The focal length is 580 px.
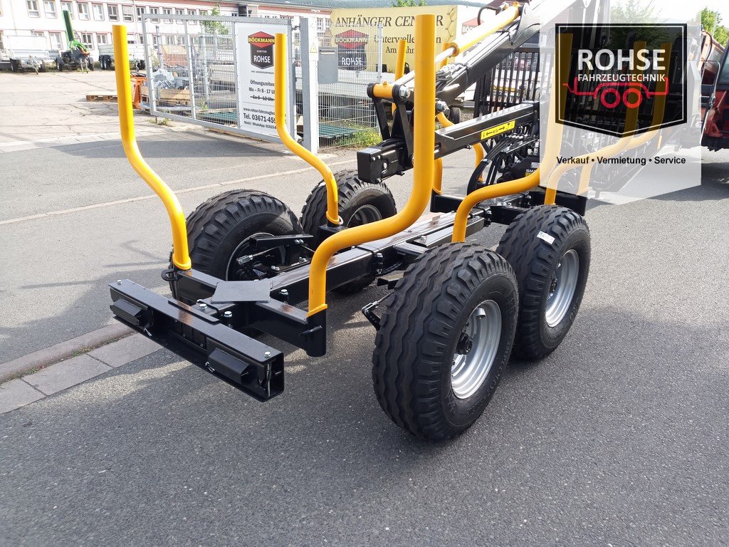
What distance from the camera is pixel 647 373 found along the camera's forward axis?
362 cm

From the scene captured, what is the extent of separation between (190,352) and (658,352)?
9.89 ft

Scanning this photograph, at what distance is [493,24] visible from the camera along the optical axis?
3746mm

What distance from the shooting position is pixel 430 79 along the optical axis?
2.25 meters

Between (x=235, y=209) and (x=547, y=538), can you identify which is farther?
(x=235, y=209)

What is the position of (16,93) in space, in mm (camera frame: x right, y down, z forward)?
(-11254, -5817, 18859)

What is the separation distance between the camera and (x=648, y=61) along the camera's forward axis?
5789mm

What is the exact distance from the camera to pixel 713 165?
34.3ft

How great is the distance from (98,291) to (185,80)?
9271 mm

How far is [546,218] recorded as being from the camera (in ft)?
11.4

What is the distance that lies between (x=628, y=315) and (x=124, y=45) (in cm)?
382

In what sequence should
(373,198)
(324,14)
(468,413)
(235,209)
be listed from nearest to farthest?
(468,413)
(235,209)
(373,198)
(324,14)

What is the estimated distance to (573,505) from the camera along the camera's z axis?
254cm

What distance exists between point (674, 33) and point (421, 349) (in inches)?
232

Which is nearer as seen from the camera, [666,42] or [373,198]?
[373,198]

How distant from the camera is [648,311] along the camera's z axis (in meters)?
4.50

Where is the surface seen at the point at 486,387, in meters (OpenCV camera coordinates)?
(0.63, 0.59, 3.01)

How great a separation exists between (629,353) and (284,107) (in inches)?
108

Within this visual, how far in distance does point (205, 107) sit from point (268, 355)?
11.1 metres

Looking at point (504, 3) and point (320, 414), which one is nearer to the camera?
point (320, 414)

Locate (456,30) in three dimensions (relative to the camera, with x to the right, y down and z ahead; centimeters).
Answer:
(306, -803, 1931)

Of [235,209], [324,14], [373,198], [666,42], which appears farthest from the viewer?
[324,14]

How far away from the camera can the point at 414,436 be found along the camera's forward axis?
2900 mm
